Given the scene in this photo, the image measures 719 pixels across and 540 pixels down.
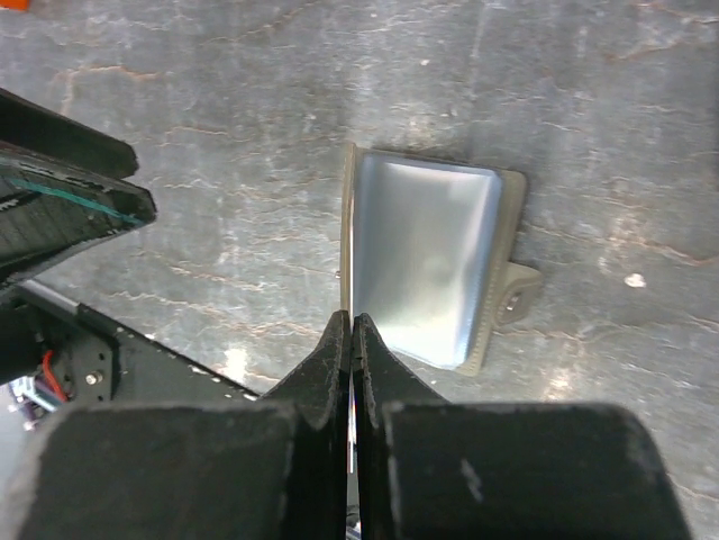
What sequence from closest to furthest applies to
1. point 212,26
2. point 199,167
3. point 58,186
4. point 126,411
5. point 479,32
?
1. point 126,411
2. point 58,186
3. point 479,32
4. point 212,26
5. point 199,167

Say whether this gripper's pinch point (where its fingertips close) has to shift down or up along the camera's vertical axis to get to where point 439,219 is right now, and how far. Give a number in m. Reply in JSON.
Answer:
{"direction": "up", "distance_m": 0.041}

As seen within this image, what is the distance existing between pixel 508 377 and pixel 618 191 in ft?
0.334

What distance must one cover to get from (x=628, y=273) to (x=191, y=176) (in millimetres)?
246

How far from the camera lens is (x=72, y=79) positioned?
0.297m

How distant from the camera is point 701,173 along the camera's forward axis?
6.80 inches

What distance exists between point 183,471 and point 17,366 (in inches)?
16.07

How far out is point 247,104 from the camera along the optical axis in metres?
0.247

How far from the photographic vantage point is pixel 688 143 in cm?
17.2

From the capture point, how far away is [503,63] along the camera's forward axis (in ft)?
0.627

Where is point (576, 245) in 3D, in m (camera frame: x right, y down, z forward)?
(0.099, -0.012, 0.197)

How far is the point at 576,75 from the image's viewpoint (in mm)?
181

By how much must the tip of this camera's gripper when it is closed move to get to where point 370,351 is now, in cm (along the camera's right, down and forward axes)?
(0.5, 0.2, -4.3)

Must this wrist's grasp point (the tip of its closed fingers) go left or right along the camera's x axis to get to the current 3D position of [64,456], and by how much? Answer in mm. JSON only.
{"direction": "left", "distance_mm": 19}

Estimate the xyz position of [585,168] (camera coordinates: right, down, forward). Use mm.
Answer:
(98, -44, 188)

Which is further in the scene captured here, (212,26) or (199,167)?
(199,167)

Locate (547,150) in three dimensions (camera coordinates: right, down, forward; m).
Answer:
(0.084, -0.053, 0.193)

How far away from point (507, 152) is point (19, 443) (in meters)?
0.524

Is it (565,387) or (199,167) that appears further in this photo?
(199,167)

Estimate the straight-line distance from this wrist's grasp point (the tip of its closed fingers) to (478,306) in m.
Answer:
0.085

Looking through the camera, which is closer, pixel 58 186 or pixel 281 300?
pixel 58 186

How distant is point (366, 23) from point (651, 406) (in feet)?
0.734

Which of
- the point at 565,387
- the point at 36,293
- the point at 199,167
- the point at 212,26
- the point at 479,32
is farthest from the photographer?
the point at 36,293

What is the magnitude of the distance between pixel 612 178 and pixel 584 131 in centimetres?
2.3

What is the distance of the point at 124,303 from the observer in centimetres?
33.1

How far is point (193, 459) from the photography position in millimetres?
32

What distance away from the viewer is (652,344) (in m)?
0.194
